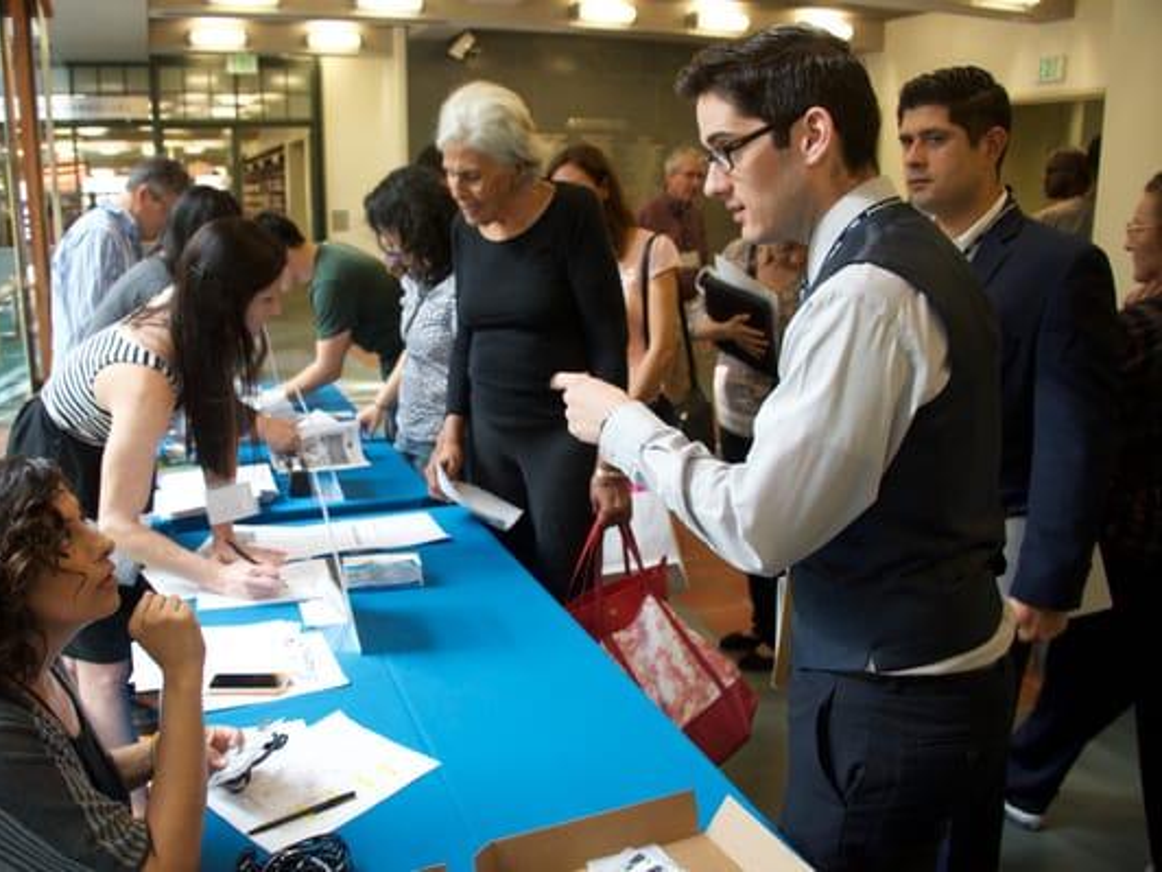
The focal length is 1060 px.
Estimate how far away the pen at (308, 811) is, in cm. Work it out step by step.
Edges: (248, 835), (356, 793)
Real size across the line of sight ≈ 13.2 cm
Apparent size = √((356 - 248)² + (835 - 793)²) = 116 px
Distance from the camera = focal length × real size / apparent size = 1060 × 13.2 / 116 = 120.6 cm
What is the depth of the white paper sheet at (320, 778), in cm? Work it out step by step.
Edges: (207, 807), (437, 763)
Real size across the line of sight ≈ 28.0 cm
Apparent size = √((437 - 207)² + (807 - 763)²) = 234 px
Distance from the camera = focal length × real size / apparent size = 1060 × 28.0 / 234 = 126.8 cm
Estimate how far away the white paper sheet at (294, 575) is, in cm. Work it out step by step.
Edges: (155, 590), (332, 580)
Real size across the line of sight ≈ 31.0 cm
Apparent size = √((332 - 155)² + (590 - 580)²) = 177 px
Distance from the camera = focal length × real size / apparent size = 1060 × 31.0 / 177 = 185.6 cm
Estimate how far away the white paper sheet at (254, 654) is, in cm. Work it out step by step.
Edges: (133, 681), (332, 649)
Real size across the line of sight ≈ 30.5 cm
Apparent size = √((332 - 133)² + (681 - 649)²) = 202 px
Distance from the camera = focal length × real size / apparent size = 1060 × 30.5 / 202 = 160.0 cm
